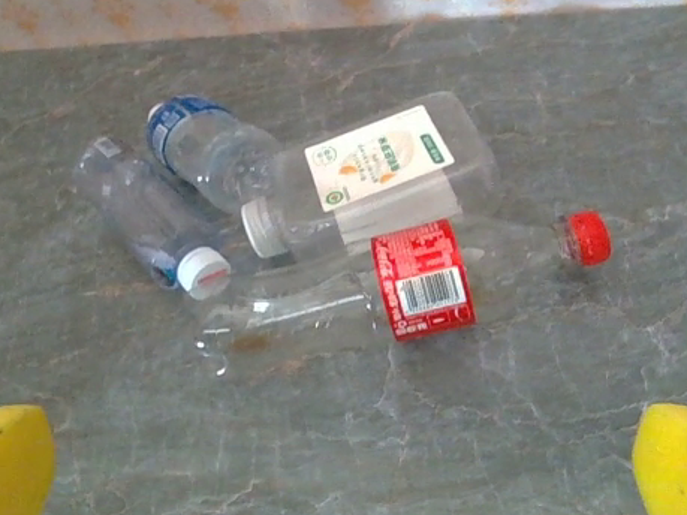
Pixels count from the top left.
Trading the positions of the red cap at (590, 228) and the blue-capped bottle at (220, 153), which of them, the blue-capped bottle at (220, 153) or the red cap at (590, 228), moves to the right?
=> the blue-capped bottle
If the robot grabbed the red cap at (590, 228) when it meant to grab the white-labelled bottle at (166, 235), did it err to the left or right?
=> right
If this photo were cropped to just its left half, would most of the blue-capped bottle at (220, 153) survive the crop?
=> yes
